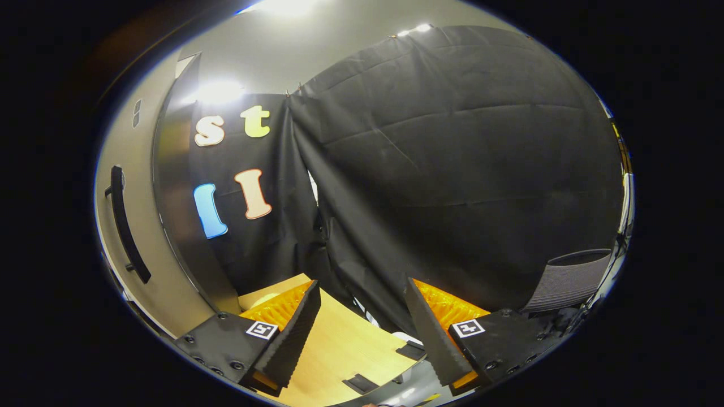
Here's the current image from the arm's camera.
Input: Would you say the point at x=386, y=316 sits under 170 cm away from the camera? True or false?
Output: true
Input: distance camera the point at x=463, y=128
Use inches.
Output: 16.9 in
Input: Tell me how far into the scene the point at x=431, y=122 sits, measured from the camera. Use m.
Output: 0.491 m
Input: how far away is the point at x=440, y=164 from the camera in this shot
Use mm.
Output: 514 mm
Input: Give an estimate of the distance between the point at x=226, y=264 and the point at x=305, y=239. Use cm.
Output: 52.1 cm
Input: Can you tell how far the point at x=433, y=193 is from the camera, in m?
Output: 0.558 m
